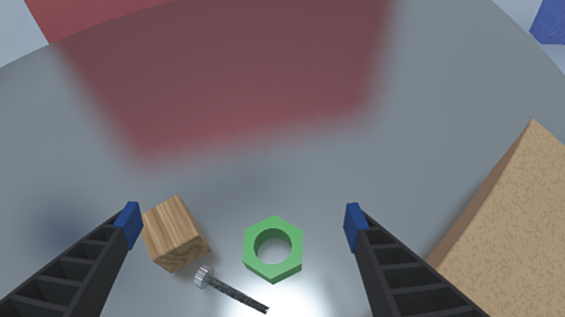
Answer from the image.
- Gripper-to-point at (164,52) alignment offset, please. I need it in centimetres.
- Depth aside, aligning with the point at (164,52) needs a move of 9.4 cm to the left and 4.7 cm up.
- Looking at the image, is the cube at (173,234) situated on the gripper's left or right?
- The lateral correction needed for the cube at (173,234) is to the left.
- Given the gripper's current pointing direction, how far ahead of the fingertips is the nut (centimetres)?
- The nut lies ahead of the gripper tips, along the gripper axis, by 4.0 cm.
- The box at (556,290) is to the right of the end effector, true? (Y/N)
- Y
- left or right of the gripper, the bolt?
- The bolt lies to the gripper's left.
- Compute the displacement from the fingertips to the point at (506,27) in the end-effector frame. I need it in centimetres.
- The arm brings its fingertips to the point at (506,27) by translating the gripper 31.1 cm to the right, 10.0 cm up and 23.6 cm forward.
- How much more must the gripper move forward for its fingers to be level with the cube at (173,234) (centimetres)?
- Looking down the gripper's axis, the fingertips are behind the cube at (173,234) by 2.7 cm.
- Teleop check: in the wrist view, should I jog up or down to line up with the bolt, and how far (centimetres)?
- Looking through the wrist camera, the vertical separation between the gripper's forward line and the bolt is 5.8 cm down.
